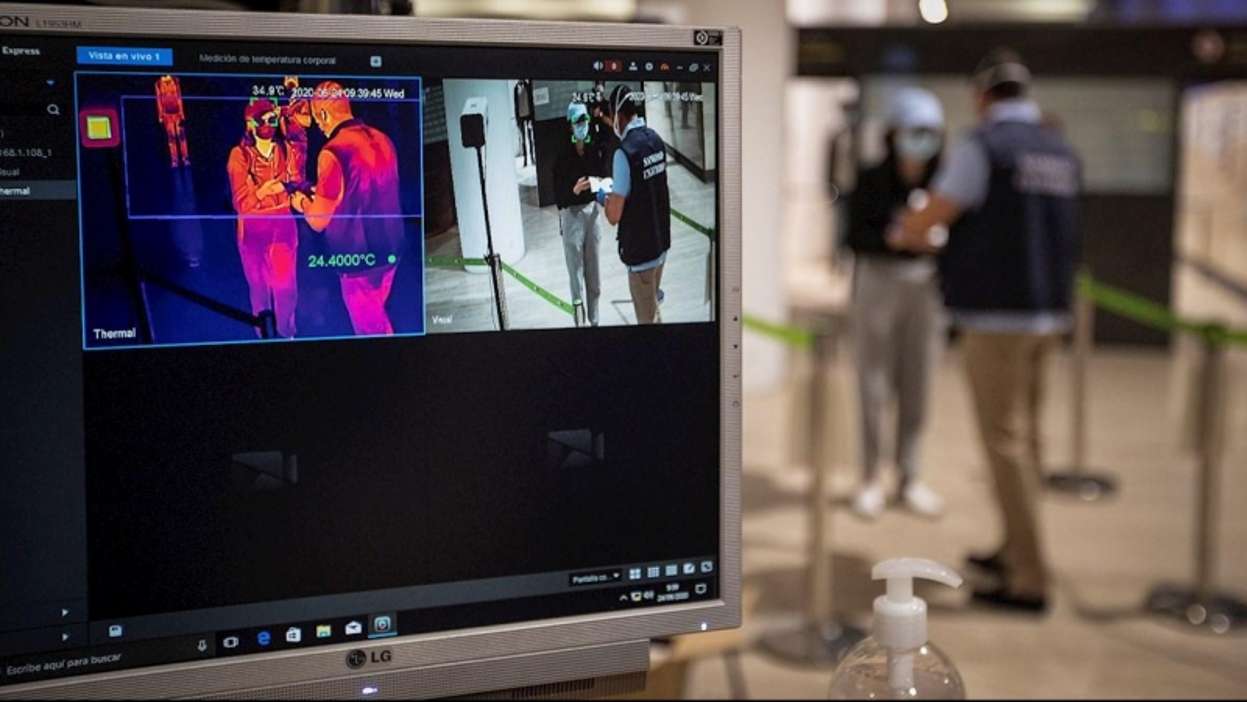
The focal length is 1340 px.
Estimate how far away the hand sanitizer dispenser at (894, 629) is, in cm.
149.2
